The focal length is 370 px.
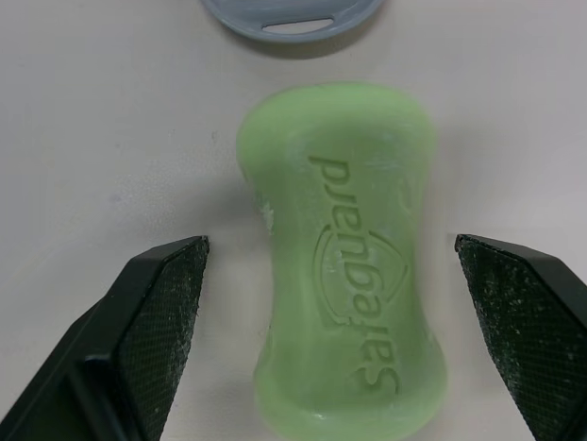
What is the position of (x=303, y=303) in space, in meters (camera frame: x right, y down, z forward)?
(0.002, 0.019, 0.082)

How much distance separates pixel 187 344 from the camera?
86 mm

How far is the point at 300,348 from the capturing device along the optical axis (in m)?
0.08

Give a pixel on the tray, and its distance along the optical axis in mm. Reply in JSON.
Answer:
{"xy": [292, 13], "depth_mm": 97}

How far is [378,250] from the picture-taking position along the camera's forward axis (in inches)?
3.19

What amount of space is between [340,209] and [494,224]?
0.167ft

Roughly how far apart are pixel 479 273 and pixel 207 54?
0.09 meters

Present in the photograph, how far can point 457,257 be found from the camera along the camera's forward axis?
0.334ft

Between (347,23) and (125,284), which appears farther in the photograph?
(347,23)

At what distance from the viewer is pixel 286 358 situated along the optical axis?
8.3 centimetres

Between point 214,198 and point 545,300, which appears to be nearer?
point 545,300

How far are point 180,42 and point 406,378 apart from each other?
105 mm

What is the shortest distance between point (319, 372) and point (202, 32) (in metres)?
0.09

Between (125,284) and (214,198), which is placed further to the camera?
(214,198)

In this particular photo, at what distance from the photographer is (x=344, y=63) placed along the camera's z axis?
0.10 meters

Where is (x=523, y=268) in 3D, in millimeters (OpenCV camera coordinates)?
(45, 9, 70)

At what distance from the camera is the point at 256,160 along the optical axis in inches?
3.32

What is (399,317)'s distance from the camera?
0.270ft
